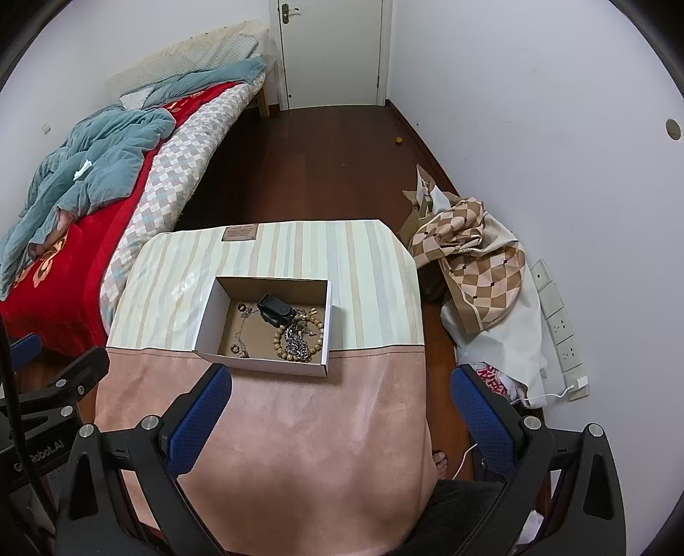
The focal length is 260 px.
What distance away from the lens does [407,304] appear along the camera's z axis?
1.390ft

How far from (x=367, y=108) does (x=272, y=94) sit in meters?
0.856

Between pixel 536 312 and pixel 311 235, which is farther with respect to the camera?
pixel 536 312

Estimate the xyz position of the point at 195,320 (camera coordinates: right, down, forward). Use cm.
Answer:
(-25.1, 5.2, 40.6)

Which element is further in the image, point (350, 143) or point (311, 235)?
point (350, 143)

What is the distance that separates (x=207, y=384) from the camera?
89mm

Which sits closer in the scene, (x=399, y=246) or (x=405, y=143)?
(x=399, y=246)

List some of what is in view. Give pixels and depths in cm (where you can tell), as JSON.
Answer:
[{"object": "power strip", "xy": [560, 329], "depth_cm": 57.2}, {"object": "wooden bead bracelet", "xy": [280, 342]}, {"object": "open white cardboard box", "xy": [205, 317], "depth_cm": 34.1}, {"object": "thin necklace", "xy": [244, 325]}, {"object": "black watch", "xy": [276, 308], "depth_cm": 36.0}]

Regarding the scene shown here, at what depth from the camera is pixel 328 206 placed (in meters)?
1.212

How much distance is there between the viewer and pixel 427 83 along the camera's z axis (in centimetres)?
114.7

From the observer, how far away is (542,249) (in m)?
0.641

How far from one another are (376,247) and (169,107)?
1.630 m

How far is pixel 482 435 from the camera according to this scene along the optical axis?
0.076 meters

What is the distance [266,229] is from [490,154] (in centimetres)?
90.7

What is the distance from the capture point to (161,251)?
0.487 meters

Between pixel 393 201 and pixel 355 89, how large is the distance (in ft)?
4.738

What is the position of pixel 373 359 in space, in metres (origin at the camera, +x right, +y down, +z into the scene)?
(0.049, 0.101, 0.378)

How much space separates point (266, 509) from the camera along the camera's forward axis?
258mm
